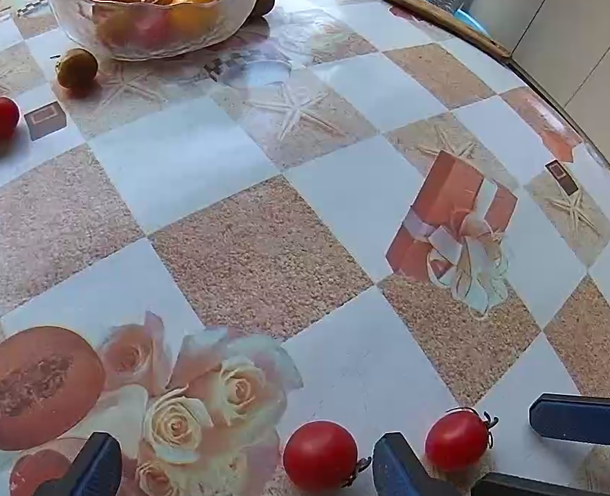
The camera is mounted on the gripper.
The distance between the camera and the spot at pixel <300, 57> comes out to 24.6 centimetres.
The distance between the camera and the spot at pixel <218, 98> comes out to 20.9 centimetres.
The distance between the camera and the spot at pixel <505, 350> comes out to 17.1 centimetres.
The distance between the camera and the spot at pixel <261, 359> comes out to 14.4 centimetres.
The distance between the camera and the spot at pixel <322, 113> comes out to 21.9 centimetres.
The distance between the camera and the spot at pixel <250, 370> comes out to 14.1 centimetres.
The estimated distance from the spot at pixel <250, 370> to the spot at pixel <313, 449> is 3.8 centimetres.
